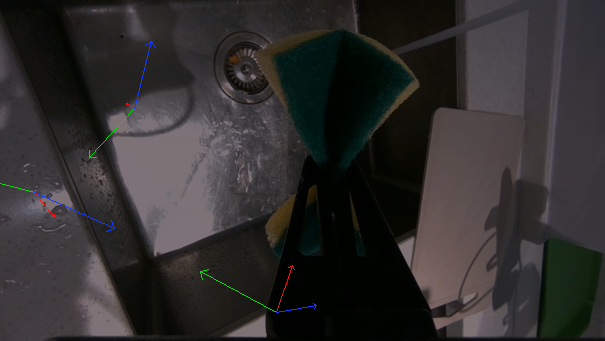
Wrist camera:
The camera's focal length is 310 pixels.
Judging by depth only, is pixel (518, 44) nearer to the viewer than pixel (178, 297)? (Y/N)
N
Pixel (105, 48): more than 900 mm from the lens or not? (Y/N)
N
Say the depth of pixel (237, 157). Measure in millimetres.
530 mm from the camera.
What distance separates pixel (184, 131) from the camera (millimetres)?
Close to 480 mm.
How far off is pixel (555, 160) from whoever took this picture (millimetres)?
About 552 mm.
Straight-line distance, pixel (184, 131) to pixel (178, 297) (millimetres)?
Close to 241 mm.
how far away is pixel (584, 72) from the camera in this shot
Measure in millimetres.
Around 486 mm.
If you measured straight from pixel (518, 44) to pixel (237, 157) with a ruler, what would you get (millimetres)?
~501 mm
